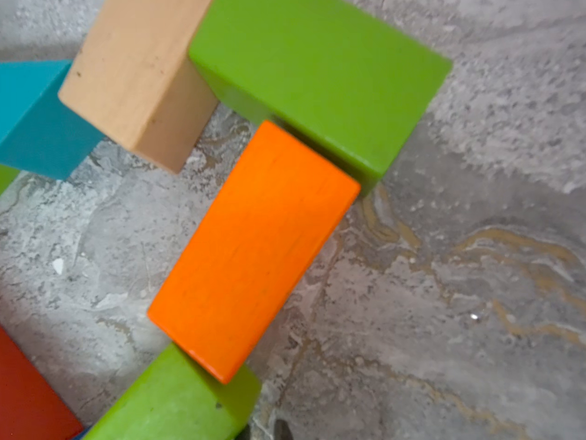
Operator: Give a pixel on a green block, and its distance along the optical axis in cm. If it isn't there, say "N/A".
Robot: 320,80, 7.7 cm
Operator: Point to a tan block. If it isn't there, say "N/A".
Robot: 136,69
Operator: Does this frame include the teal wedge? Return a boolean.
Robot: true
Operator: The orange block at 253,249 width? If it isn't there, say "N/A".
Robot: approximately 3.0 cm
